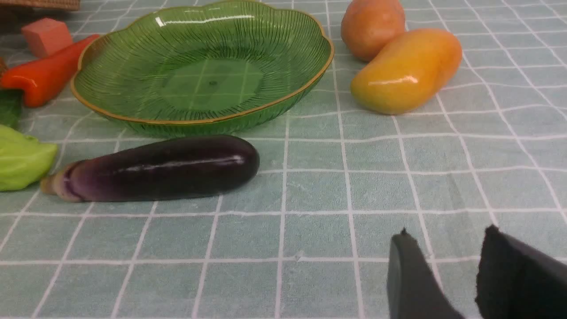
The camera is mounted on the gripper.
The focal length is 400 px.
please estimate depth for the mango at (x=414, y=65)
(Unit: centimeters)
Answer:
It's 34.7 cm away.
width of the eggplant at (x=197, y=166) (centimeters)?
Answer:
The eggplant at (x=197, y=166): about 4.1 cm.
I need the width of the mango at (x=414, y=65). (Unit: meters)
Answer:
Just about 0.064 m.
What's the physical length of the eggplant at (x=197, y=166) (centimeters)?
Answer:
16.6 cm end to end.
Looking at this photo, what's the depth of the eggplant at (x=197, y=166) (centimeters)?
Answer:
Estimated at 28.0 cm.
